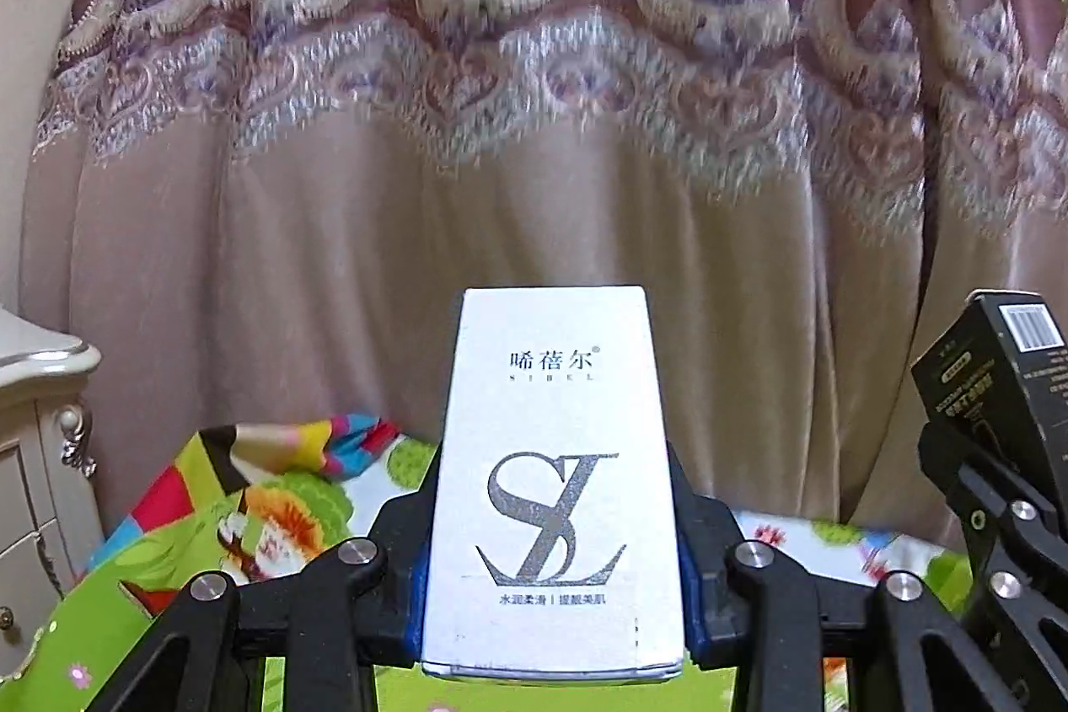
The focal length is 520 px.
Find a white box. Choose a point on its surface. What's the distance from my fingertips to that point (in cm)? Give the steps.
Where the fingertips would meet: at (551, 452), depth ≈ 13.1 cm
White box: at (554, 546), depth ≈ 7.6 cm
Forward = object depth - fingertip depth = 7.6 - 13.1 = -5.5 cm
Right of the fingertips ≈ 0.0 cm
Down from the fingertips ≈ 0.1 cm
Straight-line distance = sqrt(forward^2 + right^2 + down^2) = sqrt((-5.5)^2 + 0.0^2 + 0.1^2) = 5.5 cm
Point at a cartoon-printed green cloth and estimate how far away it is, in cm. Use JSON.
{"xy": [249, 505], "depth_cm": 41.2}
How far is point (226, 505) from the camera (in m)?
0.386
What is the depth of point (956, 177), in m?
0.433
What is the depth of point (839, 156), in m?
0.526
